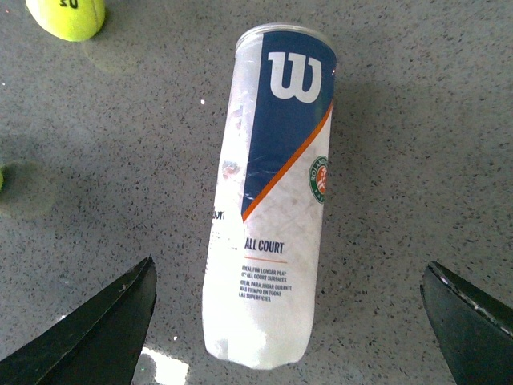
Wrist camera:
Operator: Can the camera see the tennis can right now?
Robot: Yes
